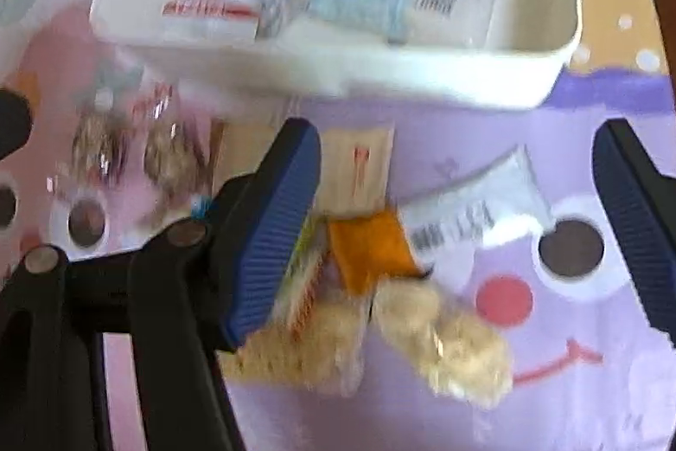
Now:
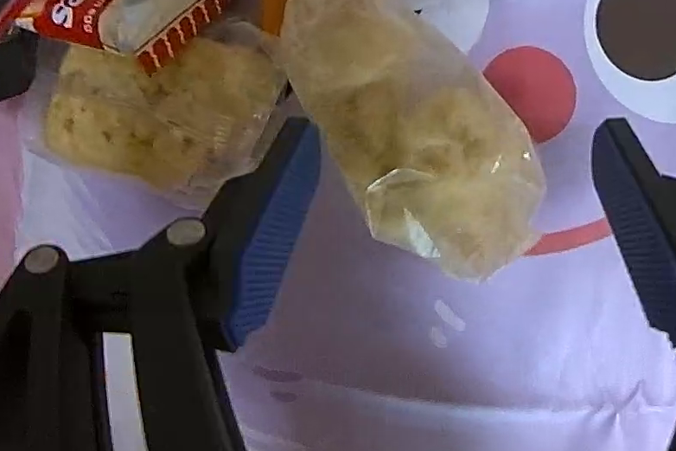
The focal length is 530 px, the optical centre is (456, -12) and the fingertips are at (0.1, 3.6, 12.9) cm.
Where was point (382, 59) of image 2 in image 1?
[423, 315]
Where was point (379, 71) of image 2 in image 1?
[423, 320]
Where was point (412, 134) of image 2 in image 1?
[444, 344]
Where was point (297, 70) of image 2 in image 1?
[383, 325]
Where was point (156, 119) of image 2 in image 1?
[299, 354]
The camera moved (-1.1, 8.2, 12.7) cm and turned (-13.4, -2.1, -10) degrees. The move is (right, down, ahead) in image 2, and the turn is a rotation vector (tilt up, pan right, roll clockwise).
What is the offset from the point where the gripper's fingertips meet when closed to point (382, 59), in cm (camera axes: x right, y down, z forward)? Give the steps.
In image 1: (423, 315)
Lens distortion: too large to triangulate
Estimated depth ~ 12.7 cm
Right of the camera = (x - centre x) * depth / focal length = (382 - 456) * 12.7 / 530 = -1.8 cm
Down from the camera = (y - centre y) * depth / focal length = (59 - (-12)) * 12.7 / 530 = 1.7 cm
From the fingertips = (right, down, depth) - fingertips = (-1.8, 1.7, 12.7) - (0.1, 3.6, 12.9) = (-1.9, -1.9, -0.2) cm
Between the fingers? no
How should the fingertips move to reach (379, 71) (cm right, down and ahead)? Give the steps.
In image 1: (423, 320)
Lens distortion: too large to triangulate
Estimated depth ~ 12.6 cm
Right of the camera = (x - centre x) * depth / focal length = (379 - 456) * 12.6 / 530 = -1.8 cm
Down from the camera = (y - centre y) * depth / focal length = (71 - (-12)) * 12.6 / 530 = 2.0 cm
From the fingertips = (right, down, depth) - fingertips = (-1.8, 2.0, 12.6) - (0.1, 3.6, 12.9) = (-1.9, -1.6, -0.3) cm
Between the fingers? maybe
